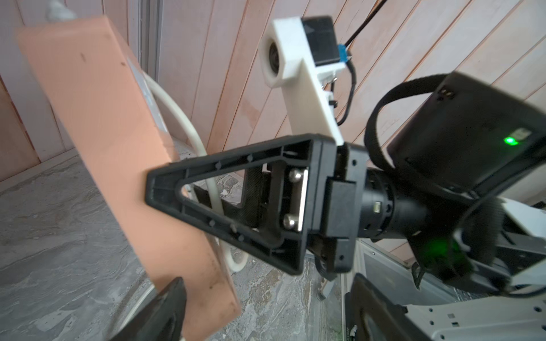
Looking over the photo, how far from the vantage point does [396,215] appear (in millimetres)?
139

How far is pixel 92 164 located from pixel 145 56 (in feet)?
1.774

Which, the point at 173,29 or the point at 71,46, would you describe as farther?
the point at 173,29

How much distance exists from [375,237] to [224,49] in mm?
495

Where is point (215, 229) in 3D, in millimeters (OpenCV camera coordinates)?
(-26, 26, 96)

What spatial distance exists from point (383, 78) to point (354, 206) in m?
0.440

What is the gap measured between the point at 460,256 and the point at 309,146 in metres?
0.145

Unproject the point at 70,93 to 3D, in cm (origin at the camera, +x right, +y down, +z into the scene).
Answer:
(-8.1, -3.1, 7.8)

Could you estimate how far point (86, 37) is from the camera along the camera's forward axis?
78mm

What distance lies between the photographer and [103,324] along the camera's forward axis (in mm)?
282

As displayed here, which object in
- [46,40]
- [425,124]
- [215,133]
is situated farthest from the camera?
[215,133]

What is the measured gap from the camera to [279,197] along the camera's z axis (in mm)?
104

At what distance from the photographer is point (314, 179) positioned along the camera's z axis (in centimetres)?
9.7

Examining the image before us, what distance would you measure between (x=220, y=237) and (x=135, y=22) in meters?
0.572

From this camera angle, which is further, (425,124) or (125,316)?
(125,316)

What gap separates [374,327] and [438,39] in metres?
0.509

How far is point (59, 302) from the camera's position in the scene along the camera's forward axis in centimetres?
27.7

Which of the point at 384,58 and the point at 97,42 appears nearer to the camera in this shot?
the point at 97,42

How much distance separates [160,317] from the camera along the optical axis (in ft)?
0.231

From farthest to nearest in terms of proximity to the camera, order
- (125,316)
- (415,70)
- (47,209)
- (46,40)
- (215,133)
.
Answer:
(215,133), (415,70), (47,209), (125,316), (46,40)

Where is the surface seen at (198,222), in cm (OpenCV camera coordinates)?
(-3.4, 2.2, 9.4)

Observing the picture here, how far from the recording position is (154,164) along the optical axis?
90mm

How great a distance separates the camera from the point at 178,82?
51.9 cm
